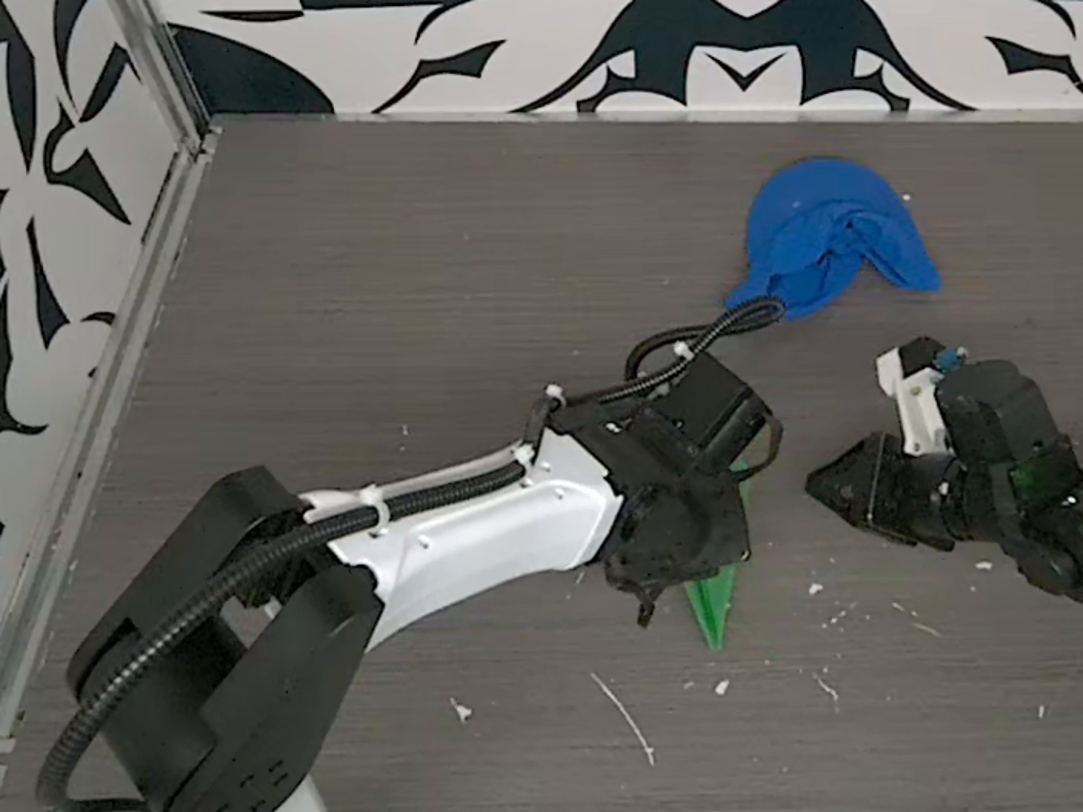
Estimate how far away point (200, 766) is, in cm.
44.7
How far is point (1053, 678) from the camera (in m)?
0.870
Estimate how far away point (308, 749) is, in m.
0.490
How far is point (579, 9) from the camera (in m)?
1.179
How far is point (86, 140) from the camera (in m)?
1.090
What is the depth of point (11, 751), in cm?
84.0
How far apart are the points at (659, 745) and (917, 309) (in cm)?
45.3
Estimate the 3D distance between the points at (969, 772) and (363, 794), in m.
0.432
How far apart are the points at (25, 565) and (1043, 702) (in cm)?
83.0
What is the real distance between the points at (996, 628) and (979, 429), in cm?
23.9
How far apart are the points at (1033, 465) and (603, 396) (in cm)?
27.1
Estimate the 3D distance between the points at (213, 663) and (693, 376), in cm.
34.0
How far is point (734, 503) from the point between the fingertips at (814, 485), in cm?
11.7
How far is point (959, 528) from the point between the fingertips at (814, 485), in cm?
15.2
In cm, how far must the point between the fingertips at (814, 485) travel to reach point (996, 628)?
17.4
